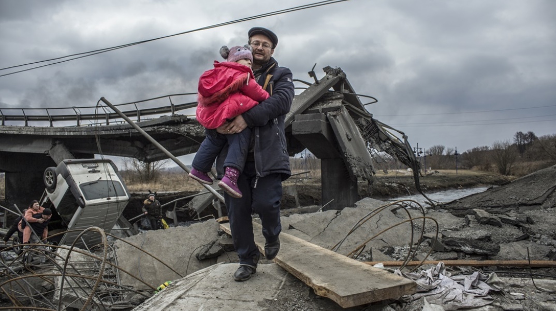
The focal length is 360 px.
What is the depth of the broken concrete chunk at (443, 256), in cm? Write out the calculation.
Edge pixels: (431, 256), (457, 255)
Physical size ≈ 32.3 cm
Size in the image = √((457 − 431)² + (256 − 255)²) = 26 px
Depth = focal length × physical size ÷ size in the image = 360 × 32.3 ÷ 26 = 447.2 cm
